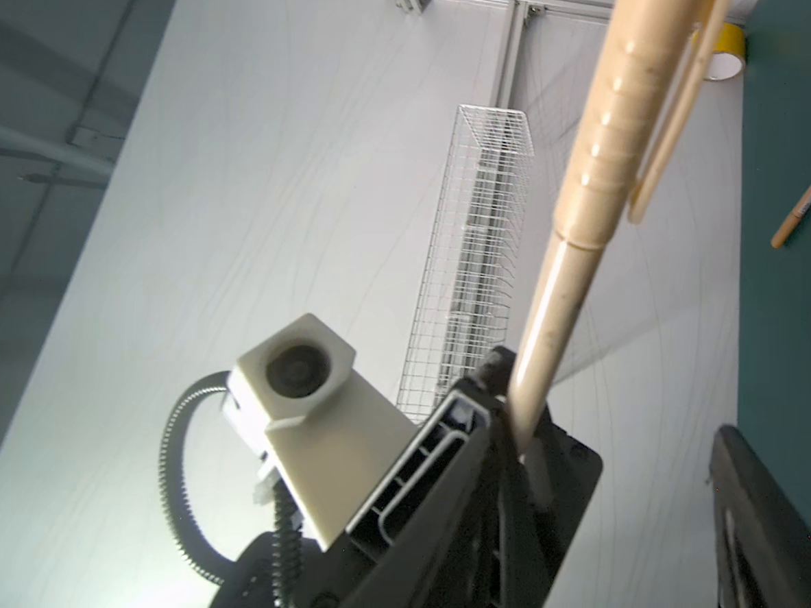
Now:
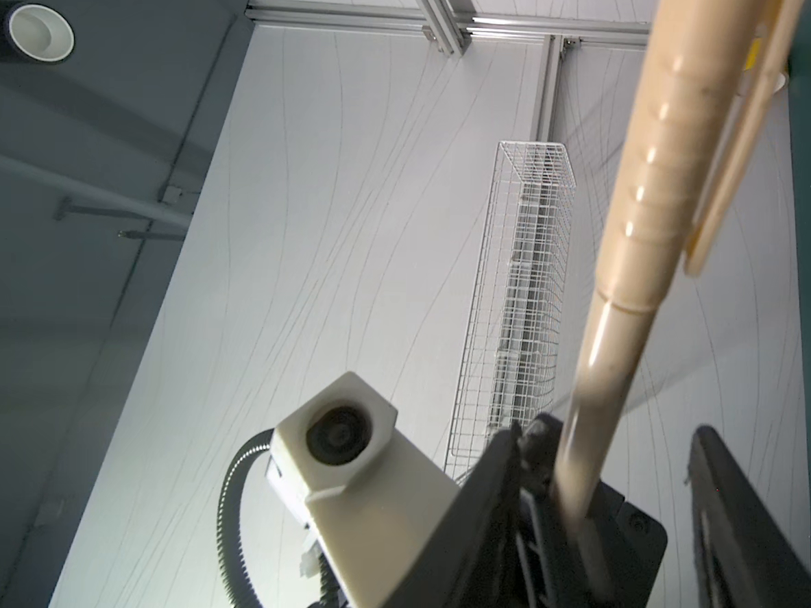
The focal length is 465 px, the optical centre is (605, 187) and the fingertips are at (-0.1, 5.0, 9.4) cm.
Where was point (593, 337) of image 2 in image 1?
[549, 273]
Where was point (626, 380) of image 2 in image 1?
[574, 310]
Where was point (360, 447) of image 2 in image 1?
[319, 383]
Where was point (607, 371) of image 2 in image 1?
[559, 300]
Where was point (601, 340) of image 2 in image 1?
[556, 274]
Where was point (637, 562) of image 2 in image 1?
[576, 484]
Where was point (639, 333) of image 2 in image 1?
[588, 267]
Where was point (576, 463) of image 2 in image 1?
[527, 384]
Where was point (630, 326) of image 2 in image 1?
[581, 261]
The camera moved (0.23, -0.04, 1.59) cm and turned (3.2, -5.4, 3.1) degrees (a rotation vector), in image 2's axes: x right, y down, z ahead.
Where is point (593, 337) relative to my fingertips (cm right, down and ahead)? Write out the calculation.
Same point in image 1: (549, 273)
Lens distortion: small, but non-square pixels can throw off triangulation
Depth by eye ≈ 8.1 cm
Right of the camera = (x − centre x) × depth ÷ focal length = (593 − 605) × 8.1 ÷ 465 = -0.2 cm
Down from the camera = (y − centre y) × depth ÷ focal length = (337 − 187) × 8.1 ÷ 465 = 2.6 cm
From the fingertips = (right, down, depth) − fingertips = (-0.2, 2.6, 8.1) − (-0.1, 5.0, 9.4) = (-0.1, -2.4, -1.3) cm
Between the fingers? no
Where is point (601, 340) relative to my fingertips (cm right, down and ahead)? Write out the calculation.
Same point in image 1: (556, 274)
Lens distortion: small, but non-square pixels can throw off triangulation
Depth by eye ≈ 8.0 cm
Right of the camera = (x − centre x) × depth ÷ focal length = (601 − 605) × 8.0 ÷ 465 = -0.1 cm
Down from the camera = (y − centre y) × depth ÷ focal length = (340 − 187) × 8.0 ÷ 465 = 2.6 cm
From the fingertips = (right, down, depth) − fingertips = (-0.1, 2.6, 8.0) − (-0.1, 5.0, 9.4) = (0.0, -2.4, -1.4) cm
Between the fingers? no
